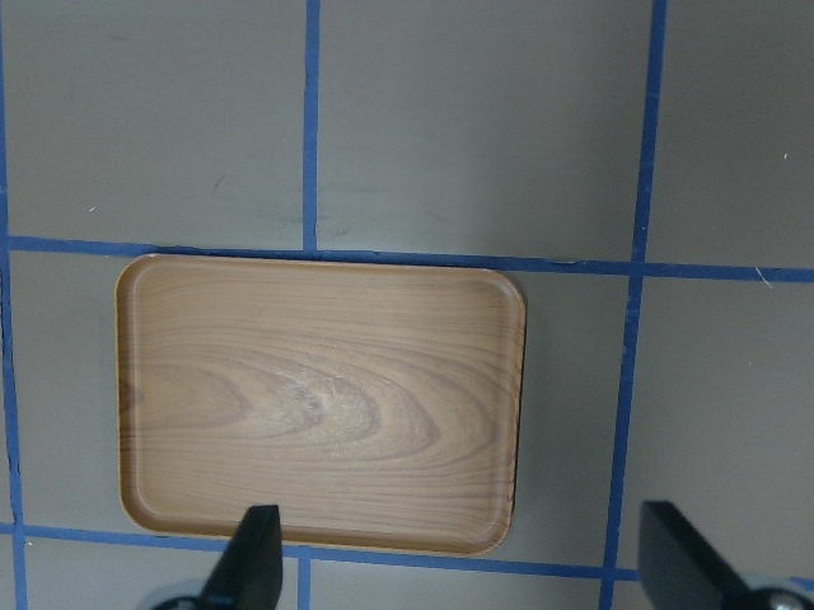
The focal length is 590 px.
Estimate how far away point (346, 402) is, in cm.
46.1
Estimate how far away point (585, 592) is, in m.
0.470
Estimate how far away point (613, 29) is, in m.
0.417
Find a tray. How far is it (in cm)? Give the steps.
Pixel: (337, 393)
Opposite edges: (119, 395), (518, 414)
Size in the image = sqrt((518 - 119)^2 + (414 - 395)^2) = 399 px
Real size: about 31.5 cm
Distance = focal length * real size / size in the image = 590 * 31.5 / 399 = 46.6 cm
